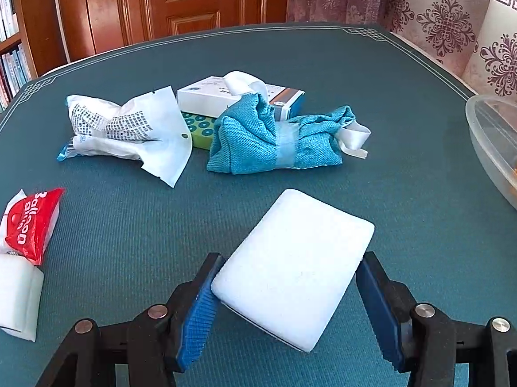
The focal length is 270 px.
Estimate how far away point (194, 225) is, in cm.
16.8
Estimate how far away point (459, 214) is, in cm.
19.0
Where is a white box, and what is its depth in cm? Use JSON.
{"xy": [208, 97], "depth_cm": 20.8}
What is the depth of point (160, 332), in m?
0.07
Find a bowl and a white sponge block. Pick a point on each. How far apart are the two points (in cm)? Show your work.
Bowl: at (507, 133), depth ≈ 28.3 cm
White sponge block: at (287, 277), depth ≈ 9.7 cm
Gap in the image plane ≈ 31.0 cm
Depth gap = 28.3 - 9.7 = 18.6 cm
Distance = √(gap in the image plane² + depth gap²) = √(31.0² + 18.6²) = 36.2 cm
